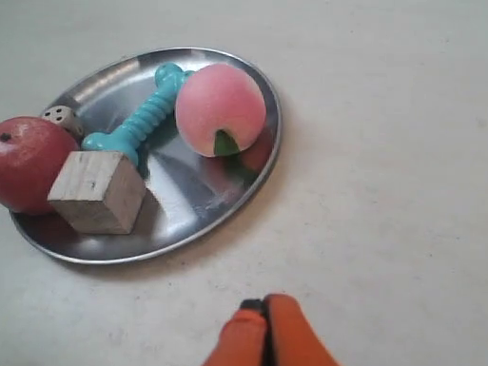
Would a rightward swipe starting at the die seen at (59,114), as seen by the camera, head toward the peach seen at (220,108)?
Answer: yes
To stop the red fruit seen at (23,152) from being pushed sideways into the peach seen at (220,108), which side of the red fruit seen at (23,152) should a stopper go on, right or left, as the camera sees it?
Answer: right
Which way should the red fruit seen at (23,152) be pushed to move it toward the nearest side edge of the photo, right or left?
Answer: left
